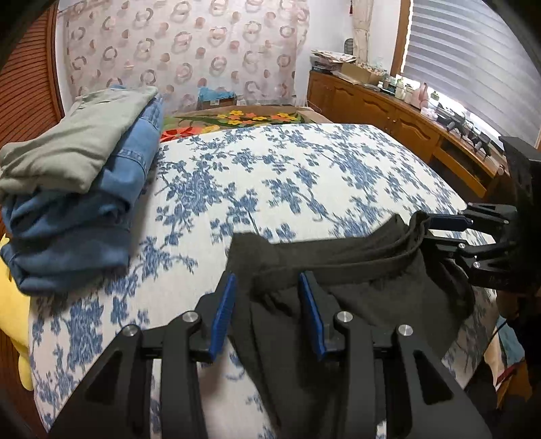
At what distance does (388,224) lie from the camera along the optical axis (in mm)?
189

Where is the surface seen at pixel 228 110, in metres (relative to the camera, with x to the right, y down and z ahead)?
(-0.264, -0.731, 1.172)

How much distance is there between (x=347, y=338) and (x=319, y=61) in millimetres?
2328

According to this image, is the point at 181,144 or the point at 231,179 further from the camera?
the point at 181,144

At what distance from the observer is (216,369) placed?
107mm

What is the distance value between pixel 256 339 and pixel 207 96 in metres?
1.951

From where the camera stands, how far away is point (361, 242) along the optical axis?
17.3 centimetres

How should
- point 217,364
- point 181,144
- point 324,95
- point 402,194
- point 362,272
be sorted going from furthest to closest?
1. point 324,95
2. point 181,144
3. point 402,194
4. point 362,272
5. point 217,364

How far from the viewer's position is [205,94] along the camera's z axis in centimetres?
154.0

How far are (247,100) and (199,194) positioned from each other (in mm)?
1936

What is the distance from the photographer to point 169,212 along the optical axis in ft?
0.633

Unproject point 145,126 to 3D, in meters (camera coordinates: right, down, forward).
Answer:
(-0.132, -0.105, 0.176)

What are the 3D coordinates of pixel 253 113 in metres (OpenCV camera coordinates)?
(-0.100, -0.691, 1.157)

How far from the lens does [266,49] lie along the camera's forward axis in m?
1.405

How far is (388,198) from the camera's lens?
9.48 inches

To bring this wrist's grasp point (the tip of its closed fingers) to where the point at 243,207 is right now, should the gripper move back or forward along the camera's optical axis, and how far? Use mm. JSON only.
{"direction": "forward", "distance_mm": 75}

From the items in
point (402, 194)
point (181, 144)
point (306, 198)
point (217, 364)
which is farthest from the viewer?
point (181, 144)

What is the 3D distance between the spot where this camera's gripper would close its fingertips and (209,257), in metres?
0.060

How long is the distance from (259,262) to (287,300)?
0.032 meters

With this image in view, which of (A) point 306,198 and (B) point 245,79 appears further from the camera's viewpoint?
(B) point 245,79

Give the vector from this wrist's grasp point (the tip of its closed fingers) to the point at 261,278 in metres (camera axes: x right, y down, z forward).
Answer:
(-0.004, 0.000, 0.000)

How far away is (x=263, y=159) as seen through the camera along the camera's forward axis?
0.268 m

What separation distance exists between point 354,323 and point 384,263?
0.311 feet

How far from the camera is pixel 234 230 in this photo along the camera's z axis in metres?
0.185

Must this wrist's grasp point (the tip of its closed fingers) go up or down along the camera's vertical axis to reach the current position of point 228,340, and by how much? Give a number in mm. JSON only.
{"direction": "down", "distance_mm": 43}

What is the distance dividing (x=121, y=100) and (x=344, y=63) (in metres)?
1.935

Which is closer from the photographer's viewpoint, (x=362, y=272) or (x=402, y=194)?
(x=362, y=272)
